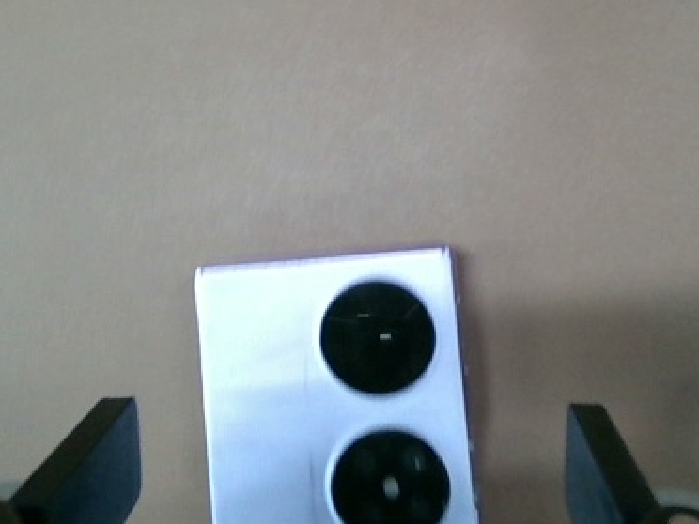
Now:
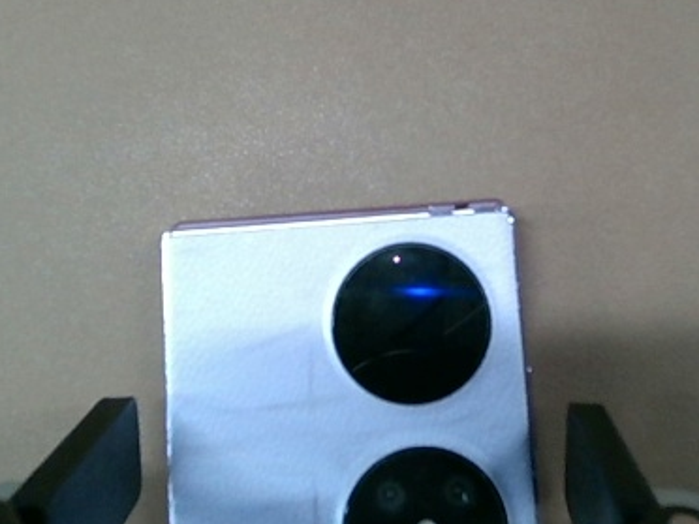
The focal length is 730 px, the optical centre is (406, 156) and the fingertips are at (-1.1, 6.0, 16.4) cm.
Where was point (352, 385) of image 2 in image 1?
[335, 385]
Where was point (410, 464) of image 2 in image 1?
[378, 441]
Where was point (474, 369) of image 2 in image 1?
[424, 370]
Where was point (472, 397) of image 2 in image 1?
[423, 391]
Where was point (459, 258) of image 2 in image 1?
[412, 290]
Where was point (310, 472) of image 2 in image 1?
[308, 446]
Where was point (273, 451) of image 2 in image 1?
[281, 431]
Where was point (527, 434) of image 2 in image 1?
[464, 417]
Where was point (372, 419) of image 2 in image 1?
[350, 409]
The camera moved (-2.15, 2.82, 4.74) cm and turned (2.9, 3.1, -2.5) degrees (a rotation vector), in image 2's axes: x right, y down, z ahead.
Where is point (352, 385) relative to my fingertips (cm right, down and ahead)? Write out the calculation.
In image 1: (335, 385)
Lens distortion: small
With the camera's turn undone = (335, 385) rotated by (-2.9, -3.1, 2.5) degrees = (282, 424)
Disparity in x = 282 − 352 = -70 px
Pixels from centre = 282 − 406 = -124 px
Depth = (focal length × move right − pixels from centre × move ahead) / disparity = (730 × (-2.15) − (-124) × 4.74) / (-70) = (-1569.5 − (-587.76)) / (-70) = -981.74 / (-70) = 14.0 cm
Right of the camera = (x − centre x) × depth / focal length = (352 − 406) × 14.0 / 730 = -1.0 cm
Down from the camera = (y − centre y) × depth / focal length = (385 − 156) × 14.0 / 730 = 4.4 cm
Offset = (right, down, depth) − fingertips = (-1.0, 4.4, 14.0) − (-1.1, 6.0, 16.4) = (0.1, -1.6, -2.4) cm
Would closing now pinch that exact spot? no
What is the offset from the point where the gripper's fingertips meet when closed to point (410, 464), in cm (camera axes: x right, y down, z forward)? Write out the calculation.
In image 1: (378, 441)
Lens distortion: small
With the camera's turn undone = (378, 441) rotated by (-2.9, -3.1, 2.5) degrees = (324, 483)
Disparity in x = 324 − 410 = -86 px
Pixels from centre = 324 − 406 = -82 px
Depth = (focal length × move right − pixels from centre × move ahead) / disparity = (730 × (-2.15) − (-82) × 4.74) / (-86) = (-1569.5 − (-388.68)) / (-86) = -1180.82 / (-86) = 13.7 cm
Right of the camera = (x − centre x) × depth / focal length = (410 − 406) × 13.7 / 730 = 0.1 cm
Down from the camera = (y − centre y) × depth / focal length = (464 − 156) × 13.7 / 730 = 5.8 cm
Offset = (right, down, depth) − fingertips = (0.1, 5.8, 13.7) − (-1.1, 6.0, 16.4) = (1.2, -0.2, -2.7) cm
Would closing now pinch that exact spot? maybe
